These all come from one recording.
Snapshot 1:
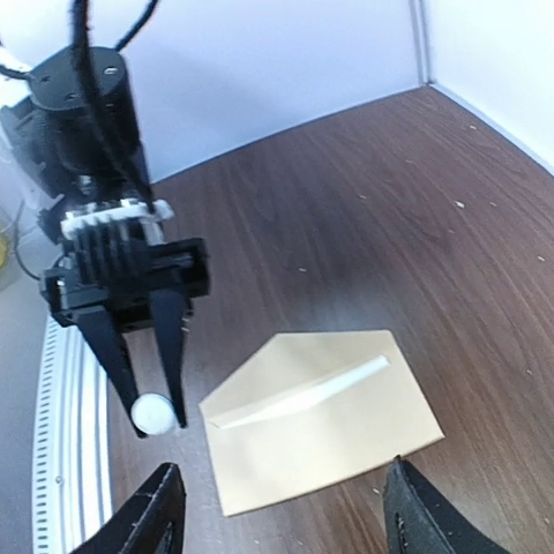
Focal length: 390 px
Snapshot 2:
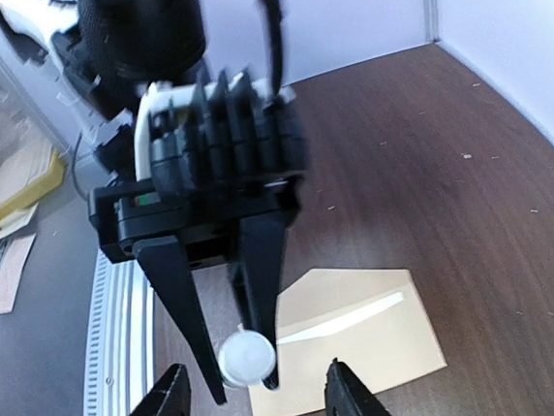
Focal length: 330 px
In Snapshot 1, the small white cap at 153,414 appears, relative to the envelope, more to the left.
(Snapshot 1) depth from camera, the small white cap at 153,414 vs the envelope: closer
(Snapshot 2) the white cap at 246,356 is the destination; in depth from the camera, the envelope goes closer
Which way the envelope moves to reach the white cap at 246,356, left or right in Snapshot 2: left.
